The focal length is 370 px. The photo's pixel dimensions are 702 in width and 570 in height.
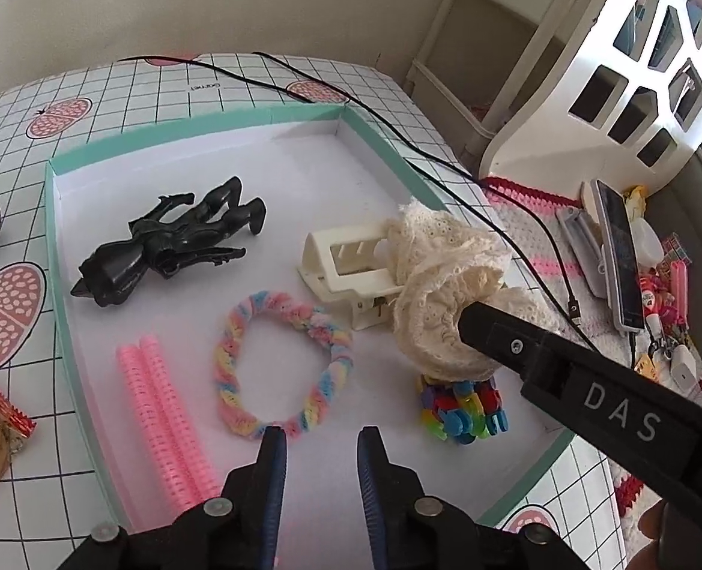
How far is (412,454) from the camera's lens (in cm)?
16.7

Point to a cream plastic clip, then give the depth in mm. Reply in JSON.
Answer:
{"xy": [351, 267], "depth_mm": 190}

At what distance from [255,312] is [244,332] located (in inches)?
0.47

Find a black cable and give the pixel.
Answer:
[511, 200]

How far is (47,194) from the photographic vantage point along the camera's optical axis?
0.505ft

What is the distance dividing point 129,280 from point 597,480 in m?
0.322

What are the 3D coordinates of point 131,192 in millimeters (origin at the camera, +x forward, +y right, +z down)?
(204, -138, -65)

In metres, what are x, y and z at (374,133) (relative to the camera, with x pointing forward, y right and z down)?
(0.269, 0.020, -0.118)

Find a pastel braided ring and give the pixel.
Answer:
(284, 372)

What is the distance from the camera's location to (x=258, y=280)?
7.67 inches

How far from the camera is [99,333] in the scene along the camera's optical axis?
0.492 feet

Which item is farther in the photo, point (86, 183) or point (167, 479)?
point (86, 183)

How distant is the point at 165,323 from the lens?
6.48 inches

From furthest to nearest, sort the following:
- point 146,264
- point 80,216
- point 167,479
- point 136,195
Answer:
point 136,195 → point 80,216 → point 146,264 → point 167,479

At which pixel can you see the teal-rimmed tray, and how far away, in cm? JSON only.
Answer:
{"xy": [63, 315], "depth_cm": 12.6}

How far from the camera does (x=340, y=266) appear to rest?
187 millimetres

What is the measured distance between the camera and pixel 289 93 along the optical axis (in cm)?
32.8

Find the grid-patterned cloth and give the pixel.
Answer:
(20,94)

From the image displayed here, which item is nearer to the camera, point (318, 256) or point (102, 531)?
point (102, 531)

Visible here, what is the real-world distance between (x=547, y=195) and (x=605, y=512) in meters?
0.329

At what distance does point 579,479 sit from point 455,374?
148 mm

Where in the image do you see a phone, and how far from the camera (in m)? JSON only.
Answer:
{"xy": [620, 255], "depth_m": 0.313}

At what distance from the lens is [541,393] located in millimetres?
75
